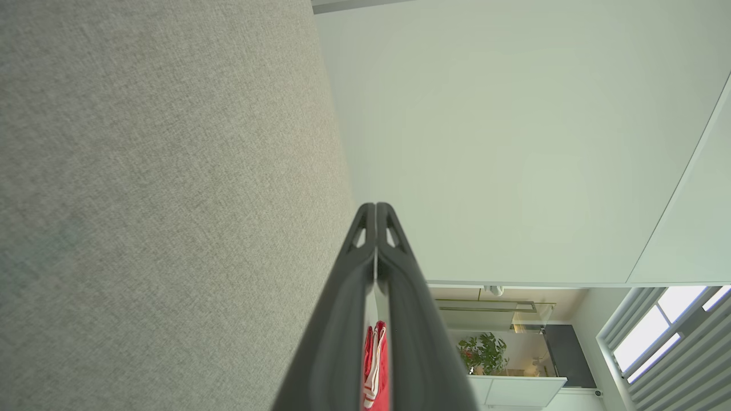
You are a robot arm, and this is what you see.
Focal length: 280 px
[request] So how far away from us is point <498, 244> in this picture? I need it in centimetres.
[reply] Approx. 93.4 centimetres.
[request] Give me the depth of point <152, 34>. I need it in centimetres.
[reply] Approx. 13.3 centimetres.
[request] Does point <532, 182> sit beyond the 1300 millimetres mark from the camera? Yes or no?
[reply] No.
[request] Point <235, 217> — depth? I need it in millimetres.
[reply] Approx. 188 millimetres.
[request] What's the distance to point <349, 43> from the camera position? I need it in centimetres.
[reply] Approx. 65.5 centimetres.
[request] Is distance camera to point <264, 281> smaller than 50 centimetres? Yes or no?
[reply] Yes.
